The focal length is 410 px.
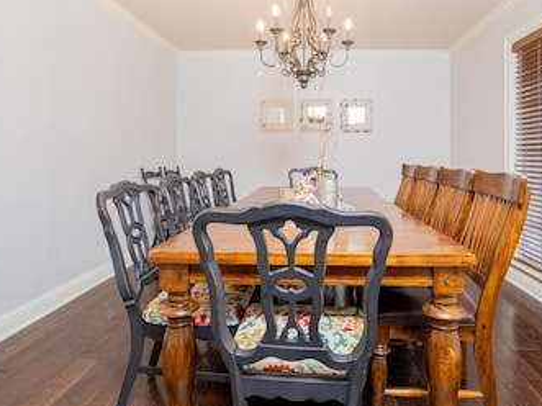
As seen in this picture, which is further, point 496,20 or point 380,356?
point 496,20

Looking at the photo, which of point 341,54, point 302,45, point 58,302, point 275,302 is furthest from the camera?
point 341,54

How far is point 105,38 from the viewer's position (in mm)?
3569

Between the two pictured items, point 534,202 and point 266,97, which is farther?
point 266,97

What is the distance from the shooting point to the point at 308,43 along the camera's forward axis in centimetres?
268

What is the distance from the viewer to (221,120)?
5.30m

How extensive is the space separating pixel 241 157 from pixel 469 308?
13.2 ft

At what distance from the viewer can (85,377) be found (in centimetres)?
220

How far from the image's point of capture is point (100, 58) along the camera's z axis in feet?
11.6

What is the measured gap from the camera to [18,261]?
277cm

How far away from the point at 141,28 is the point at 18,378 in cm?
327

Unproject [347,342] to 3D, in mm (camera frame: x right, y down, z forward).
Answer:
(256, 433, 1349)

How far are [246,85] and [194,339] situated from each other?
413 cm

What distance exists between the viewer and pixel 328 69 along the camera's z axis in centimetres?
491

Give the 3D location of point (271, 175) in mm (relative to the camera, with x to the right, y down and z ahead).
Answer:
(39, -383, 5330)

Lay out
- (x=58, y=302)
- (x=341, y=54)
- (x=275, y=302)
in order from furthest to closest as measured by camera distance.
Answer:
(x=341, y=54) → (x=58, y=302) → (x=275, y=302)

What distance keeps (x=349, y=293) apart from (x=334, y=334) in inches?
59.5

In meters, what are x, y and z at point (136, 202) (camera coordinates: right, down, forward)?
(-0.57, -0.02, 1.91)

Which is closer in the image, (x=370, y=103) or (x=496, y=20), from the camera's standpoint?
(x=496, y=20)

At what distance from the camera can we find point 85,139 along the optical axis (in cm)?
341

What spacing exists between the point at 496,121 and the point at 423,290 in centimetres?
243

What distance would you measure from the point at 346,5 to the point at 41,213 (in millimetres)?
2871

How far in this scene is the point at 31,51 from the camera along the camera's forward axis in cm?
276
